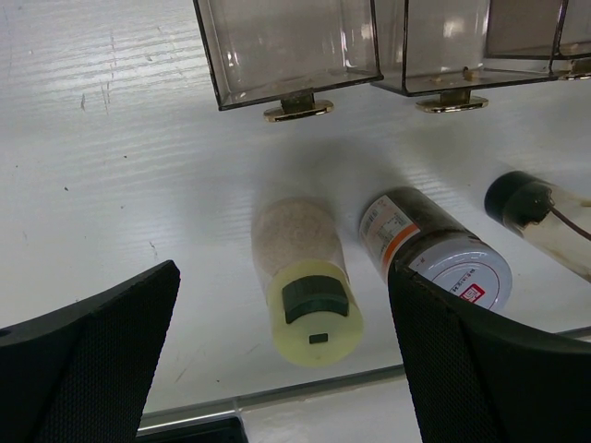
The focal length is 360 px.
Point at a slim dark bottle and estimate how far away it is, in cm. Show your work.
Location: (545, 214)
Edge pixels: (533, 245), (568, 192)
Apparent size = √((568 - 533)² + (245 - 192)²) = 64 px
Physical size ≈ 4.0 cm
Depth = focal length × physical size / apparent size = 360 × 4.0 / 64 = 22.5 cm
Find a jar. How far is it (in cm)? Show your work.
Location: (404, 231)
Edge pixels: (367, 208), (496, 310)
Apparent size = √((496 - 367)² + (310 - 208)²) = 164 px
Physical size ≈ 10.5 cm
Depth = focal length × physical size / apparent size = 360 × 10.5 / 164 = 23.0 cm
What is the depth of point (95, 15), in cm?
20.1
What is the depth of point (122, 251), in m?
0.26
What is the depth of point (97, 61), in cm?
21.1
